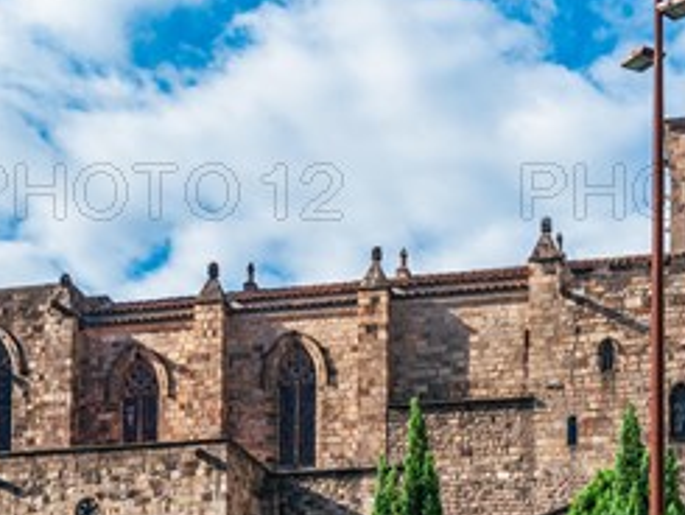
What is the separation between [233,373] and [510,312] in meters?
6.67

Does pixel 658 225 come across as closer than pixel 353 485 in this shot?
Yes

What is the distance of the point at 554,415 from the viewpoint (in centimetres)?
5825

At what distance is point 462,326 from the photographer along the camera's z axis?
62.0 metres

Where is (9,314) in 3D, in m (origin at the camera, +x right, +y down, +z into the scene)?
(-7.85, 1.35, 64.92)

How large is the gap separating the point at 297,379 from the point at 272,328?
133 centimetres

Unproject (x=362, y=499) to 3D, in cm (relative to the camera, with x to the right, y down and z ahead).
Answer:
(42, 518, 5916)

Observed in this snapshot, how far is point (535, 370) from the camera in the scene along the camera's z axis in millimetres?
59213

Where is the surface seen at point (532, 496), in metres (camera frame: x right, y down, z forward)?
(3.97, 5.00, 57.83)

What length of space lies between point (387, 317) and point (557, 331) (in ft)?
15.1

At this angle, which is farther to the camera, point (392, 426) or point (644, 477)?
point (392, 426)

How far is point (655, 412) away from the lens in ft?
101

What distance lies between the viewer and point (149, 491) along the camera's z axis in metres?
58.1

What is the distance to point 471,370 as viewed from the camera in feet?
202

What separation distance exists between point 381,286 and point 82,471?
8269mm

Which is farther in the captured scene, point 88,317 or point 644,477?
point 88,317

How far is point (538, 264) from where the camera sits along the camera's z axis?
197 ft

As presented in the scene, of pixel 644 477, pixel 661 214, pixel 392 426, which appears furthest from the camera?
pixel 392 426

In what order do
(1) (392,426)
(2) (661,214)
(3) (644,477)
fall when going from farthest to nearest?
(1) (392,426), (3) (644,477), (2) (661,214)

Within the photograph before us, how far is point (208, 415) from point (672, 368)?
1165 cm

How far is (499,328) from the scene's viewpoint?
203ft

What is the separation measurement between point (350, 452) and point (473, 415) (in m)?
4.27

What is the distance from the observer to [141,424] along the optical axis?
64200mm
